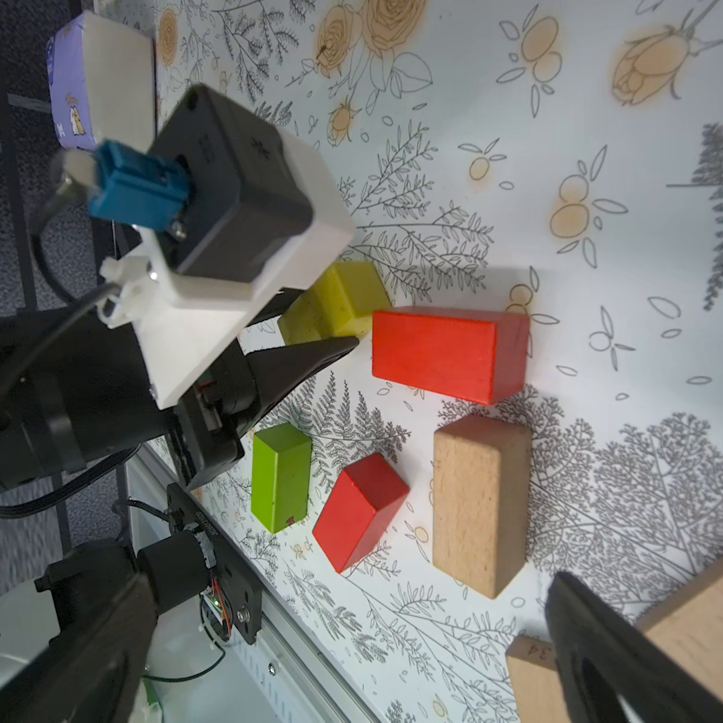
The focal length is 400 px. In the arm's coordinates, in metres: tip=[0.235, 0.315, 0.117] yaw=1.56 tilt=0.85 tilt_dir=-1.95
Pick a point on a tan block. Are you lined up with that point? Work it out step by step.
Tan block: pixel (480, 447)
Where the gripper would land if lowered straight down: (506, 482)
Offset right in the picture ~ -0.009 m
Offset up in the picture ~ 0.011 m
Picture right, in the arm's axes = (cos(yaw), sin(yaw)) = (cos(1.56), sin(1.56)) = (0.011, 1.000)
Picture up, in the arm's axes = (-sin(yaw), cos(yaw)) = (-1.000, 0.011)
Move = offset right * picture right + offset up * picture up = -0.009 * (0.011, 1.000) + 0.011 * (-1.000, 0.011) = (-0.011, -0.009) m
Goal = tip + move = (0.235, 0.315) + (-0.011, -0.009) = (0.224, 0.306) m
Distance to move = sqrt((-0.011)**2 + (-0.009)**2) = 0.014 m
Lined up (within 0.02 m)? 0.014 < 0.02, so yes
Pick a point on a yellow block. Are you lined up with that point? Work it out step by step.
Yellow block: pixel (335, 307)
Where the gripper would land if lowered straight down: (506, 482)
Offset right in the picture ~ -0.091 m
Offset up in the picture ~ 0.055 m
Picture right, in the arm's axes = (cos(yaw), sin(yaw)) = (cos(1.56), sin(1.56)) = (0.011, 1.000)
Picture up, in the arm's axes = (-sin(yaw), cos(yaw)) = (-1.000, 0.011)
Move = offset right * picture right + offset up * picture up = -0.091 * (0.011, 1.000) + 0.055 * (-1.000, 0.011) = (-0.056, -0.090) m
Goal = tip + move = (0.235, 0.315) + (-0.056, -0.090) = (0.179, 0.225) m
Distance to move = sqrt((-0.056)**2 + (-0.090)**2) = 0.106 m
Lined up (within 0.02 m)? 0.106 >= 0.02, so no
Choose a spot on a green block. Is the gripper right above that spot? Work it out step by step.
Green block: pixel (279, 493)
Where the gripper would land if lowered straight down: (506, 482)
Offset right in the picture ~ -0.151 m
Offset up in the picture ~ -0.064 m
Picture right, in the arm's axes = (cos(yaw), sin(yaw)) = (cos(1.56), sin(1.56)) = (0.011, 1.000)
Picture up, in the arm's axes = (-sin(yaw), cos(yaw)) = (-1.000, 0.011)
Move = offset right * picture right + offset up * picture up = -0.151 * (0.011, 1.000) + (-0.064) * (-1.000, 0.011) = (0.062, -0.152) m
Goal = tip + move = (0.235, 0.315) + (0.062, -0.152) = (0.297, 0.163) m
Distance to move = sqrt(0.062**2 + (-0.152)**2) = 0.164 m
Lined up (within 0.02 m)? 0.164 >= 0.02, so no
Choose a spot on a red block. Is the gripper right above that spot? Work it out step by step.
Red block: pixel (456, 352)
Where the gripper would land if lowered straight down: (506, 482)
Offset right in the picture ~ -0.020 m
Offset up in the picture ~ 0.043 m
Picture right, in the arm's axes = (cos(yaw), sin(yaw)) = (cos(1.56), sin(1.56)) = (0.011, 1.000)
Picture up, in the arm's axes = (-sin(yaw), cos(yaw)) = (-1.000, 0.011)
Move = offset right * picture right + offset up * picture up = -0.020 * (0.011, 1.000) + 0.043 * (-1.000, 0.011) = (-0.043, -0.020) m
Goal = tip + move = (0.235, 0.315) + (-0.043, -0.020) = (0.192, 0.295) m
Distance to move = sqrt((-0.043)**2 + (-0.020)**2) = 0.047 m
Lined up (within 0.02 m)? 0.047 >= 0.02, so no
